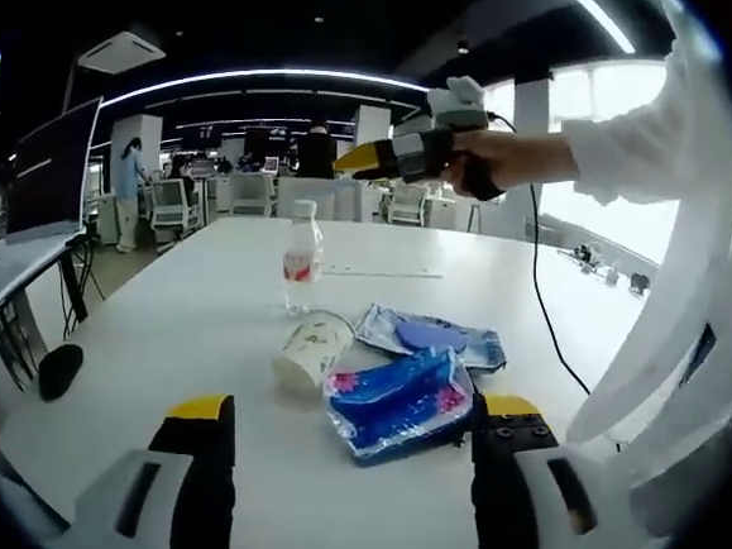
Is the paper cup thinner than 3 cm across? (yes/no) No.
Camera directions only: what left/right, up/down and forward/back move takes the paper cup at column 321, row 339 to the blue tissue pack at column 391, row 407? [centimetres] 6.8 to the right, then 5.9 down, then 4.0 back
